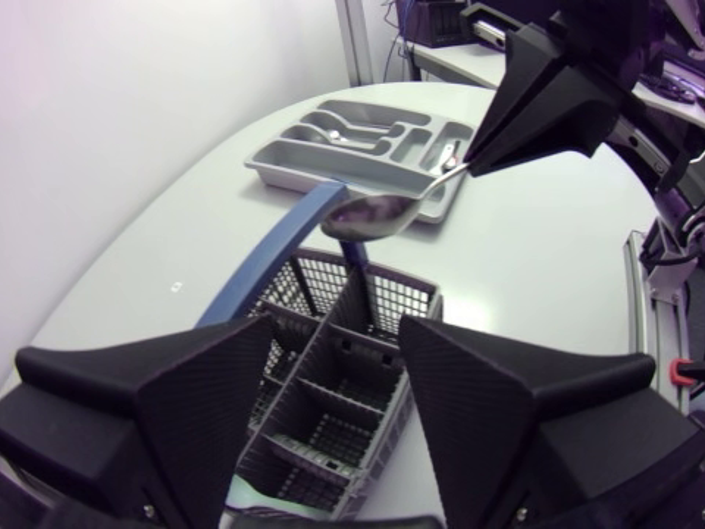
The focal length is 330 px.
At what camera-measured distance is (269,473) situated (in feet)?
0.736

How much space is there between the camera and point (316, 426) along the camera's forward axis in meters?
0.291

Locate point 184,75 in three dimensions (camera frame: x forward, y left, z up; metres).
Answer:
(0.606, 0.386, 0.430)

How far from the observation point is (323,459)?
0.208m

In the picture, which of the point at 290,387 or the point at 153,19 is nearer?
the point at 290,387

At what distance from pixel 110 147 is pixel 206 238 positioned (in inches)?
12.08

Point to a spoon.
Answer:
(372, 216)

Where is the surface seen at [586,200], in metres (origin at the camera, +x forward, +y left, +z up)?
(0.452, -0.395, 0.098)

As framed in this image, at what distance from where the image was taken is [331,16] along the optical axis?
3.240ft

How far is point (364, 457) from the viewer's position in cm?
18.1

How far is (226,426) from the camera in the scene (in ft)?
0.230

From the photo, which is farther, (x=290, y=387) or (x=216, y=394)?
(x=290, y=387)

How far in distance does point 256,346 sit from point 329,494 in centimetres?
25.3

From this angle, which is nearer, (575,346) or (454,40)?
(575,346)

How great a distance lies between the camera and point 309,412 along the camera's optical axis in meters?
0.262

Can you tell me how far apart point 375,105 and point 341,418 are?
1.980ft

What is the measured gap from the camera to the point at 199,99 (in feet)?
2.200

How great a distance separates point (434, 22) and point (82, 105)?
1195mm
